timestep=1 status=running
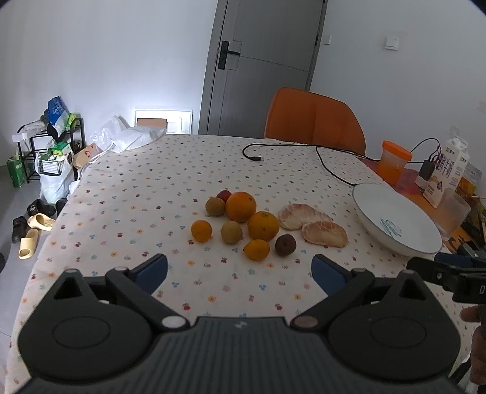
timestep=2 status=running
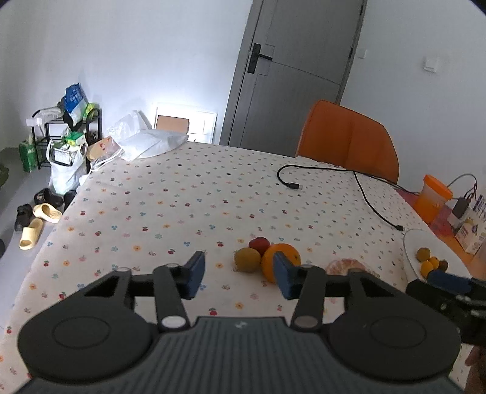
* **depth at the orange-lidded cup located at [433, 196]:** 429 millimeters
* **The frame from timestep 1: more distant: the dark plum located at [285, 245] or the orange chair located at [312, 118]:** the orange chair
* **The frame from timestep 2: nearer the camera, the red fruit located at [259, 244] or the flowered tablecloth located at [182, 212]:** the red fruit
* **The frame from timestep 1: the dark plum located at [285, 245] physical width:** 27 millimeters
